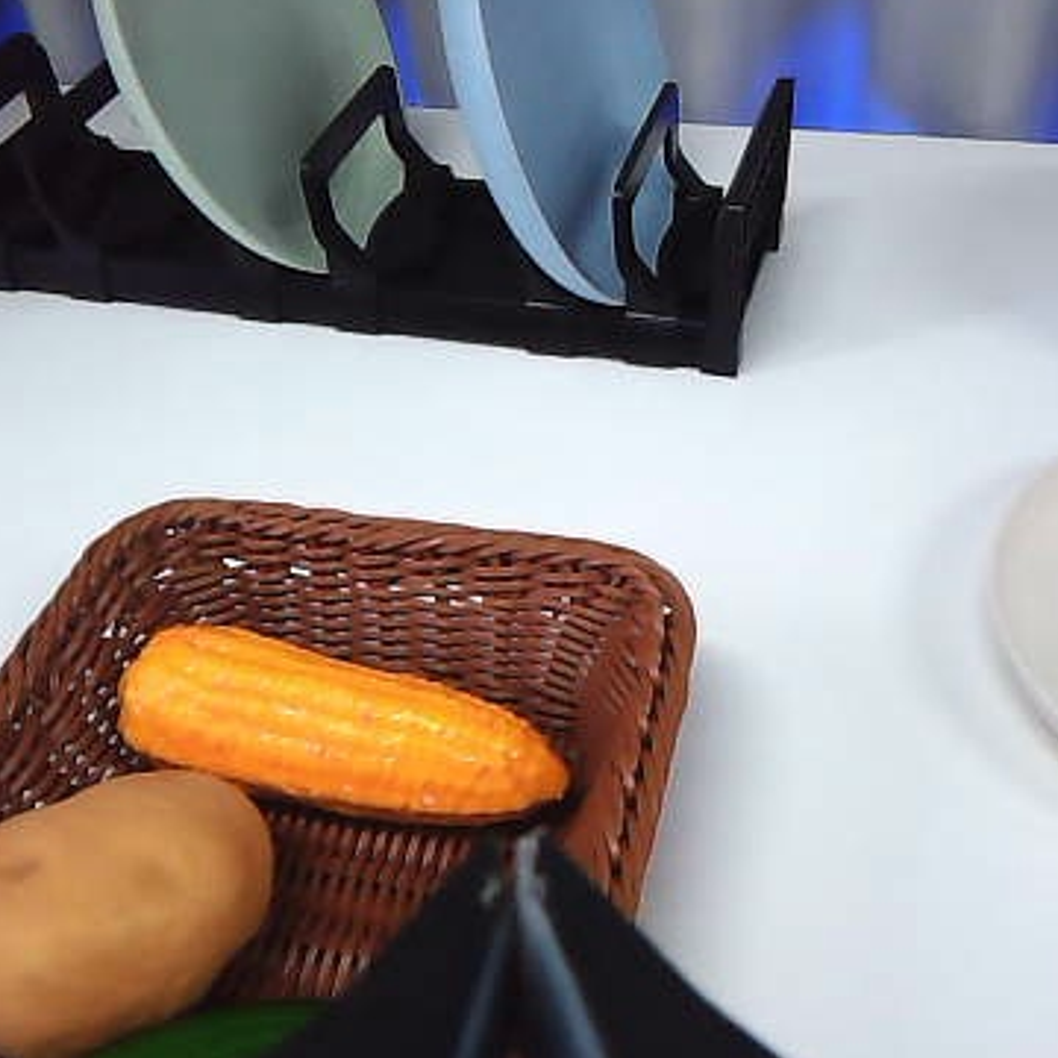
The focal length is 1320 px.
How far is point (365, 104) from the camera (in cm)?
61.7
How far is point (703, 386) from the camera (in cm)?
57.3
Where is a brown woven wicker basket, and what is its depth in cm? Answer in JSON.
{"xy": [380, 577], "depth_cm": 42.2}
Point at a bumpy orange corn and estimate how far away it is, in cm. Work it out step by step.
Position in the image: (333, 724)
Edges: (125, 676), (565, 795)
Size in the image = sqrt((565 - 125)^2 + (795 - 676)^2) = 456 px
Real size: about 13.3 cm
Distance from the camera = focal length * real size / size in the image = 1320 * 13.3 / 456 = 38.5 cm
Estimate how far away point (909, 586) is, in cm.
47.7
